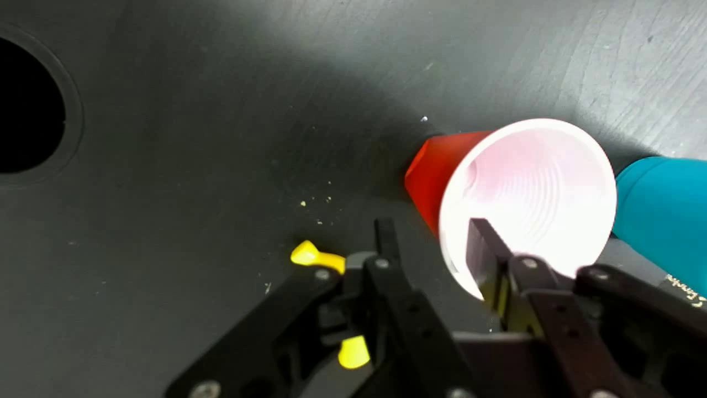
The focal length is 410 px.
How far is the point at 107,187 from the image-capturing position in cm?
23.7

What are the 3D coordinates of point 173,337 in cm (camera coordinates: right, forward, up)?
(-12.5, 27.7, -9.4)

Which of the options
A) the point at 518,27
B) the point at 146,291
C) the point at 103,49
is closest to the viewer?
the point at 103,49

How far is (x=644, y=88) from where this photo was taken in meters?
0.27

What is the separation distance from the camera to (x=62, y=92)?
0.22m

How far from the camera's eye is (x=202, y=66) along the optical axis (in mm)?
224

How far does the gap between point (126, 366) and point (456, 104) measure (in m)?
0.28

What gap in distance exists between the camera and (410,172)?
25.1 cm

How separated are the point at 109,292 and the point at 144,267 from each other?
0.095 ft

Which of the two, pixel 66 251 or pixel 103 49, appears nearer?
pixel 103 49

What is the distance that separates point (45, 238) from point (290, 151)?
6.04 inches

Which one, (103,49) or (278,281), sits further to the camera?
(278,281)

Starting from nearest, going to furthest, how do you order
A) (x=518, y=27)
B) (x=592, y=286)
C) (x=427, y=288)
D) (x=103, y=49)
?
(x=592, y=286), (x=103, y=49), (x=518, y=27), (x=427, y=288)

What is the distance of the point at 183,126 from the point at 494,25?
19.0 centimetres

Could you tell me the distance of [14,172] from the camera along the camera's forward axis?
0.23 metres

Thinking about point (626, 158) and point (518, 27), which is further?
point (626, 158)

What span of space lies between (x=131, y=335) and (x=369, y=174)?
19.1cm

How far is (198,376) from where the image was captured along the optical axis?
8.2 centimetres

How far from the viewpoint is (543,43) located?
246 mm

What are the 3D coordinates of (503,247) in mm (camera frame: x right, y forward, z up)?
(50, 140, -16)

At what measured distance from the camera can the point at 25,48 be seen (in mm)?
209

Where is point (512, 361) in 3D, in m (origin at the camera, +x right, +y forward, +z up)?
(0.034, 0.089, -0.035)

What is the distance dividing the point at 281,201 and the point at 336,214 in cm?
3.6
